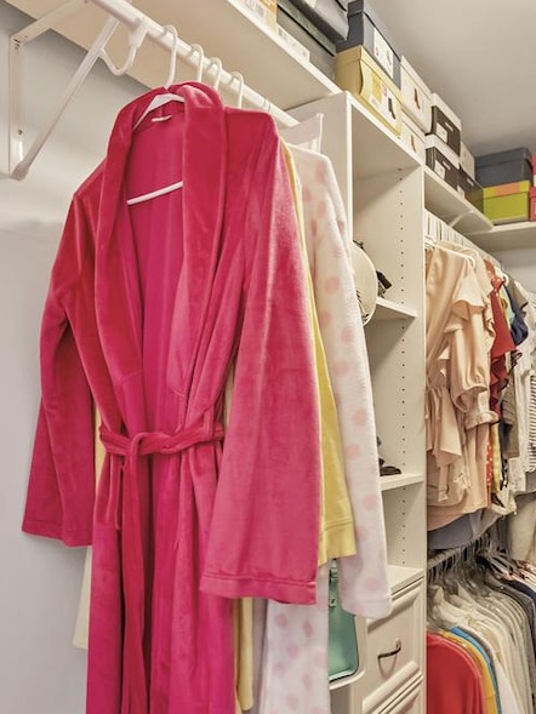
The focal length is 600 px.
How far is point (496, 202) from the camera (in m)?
2.362
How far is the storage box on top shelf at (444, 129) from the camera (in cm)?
200.6
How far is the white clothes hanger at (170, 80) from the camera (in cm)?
92.0
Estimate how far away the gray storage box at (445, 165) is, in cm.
199.8
